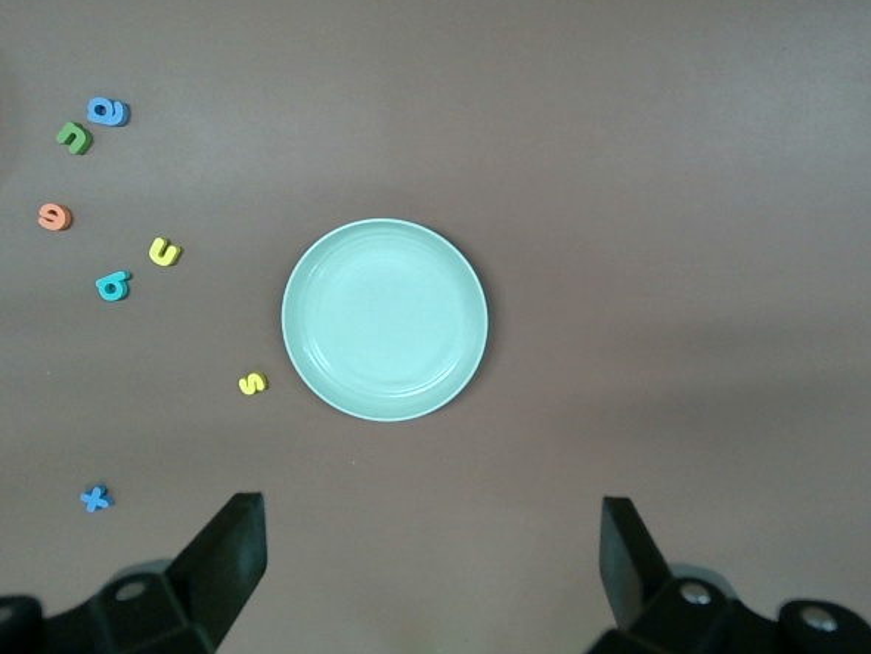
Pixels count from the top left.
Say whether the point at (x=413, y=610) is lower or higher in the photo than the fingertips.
lower

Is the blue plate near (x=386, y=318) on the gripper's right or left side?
left

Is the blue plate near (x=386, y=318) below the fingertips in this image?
no

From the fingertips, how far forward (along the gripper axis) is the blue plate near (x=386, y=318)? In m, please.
0.407

